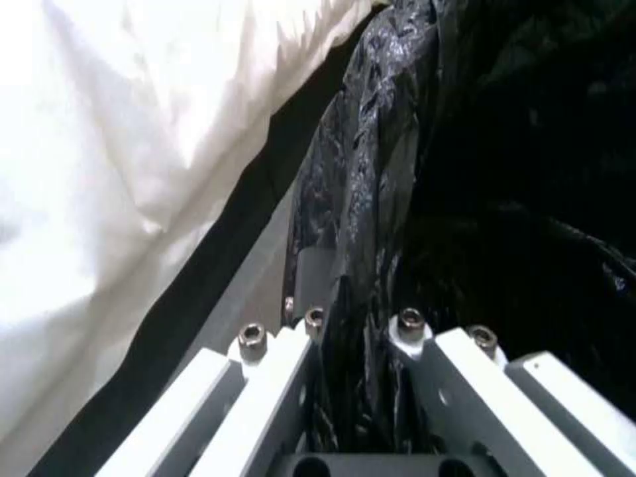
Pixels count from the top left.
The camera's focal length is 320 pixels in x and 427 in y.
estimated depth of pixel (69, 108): 226 millimeters.
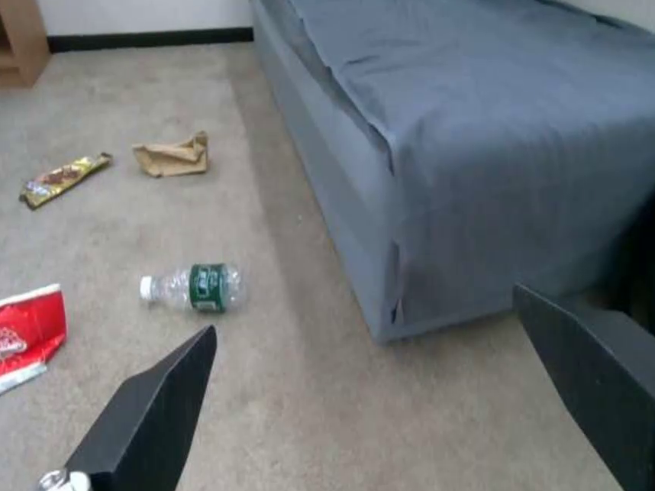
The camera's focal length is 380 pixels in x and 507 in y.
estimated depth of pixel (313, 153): 803 millimeters.
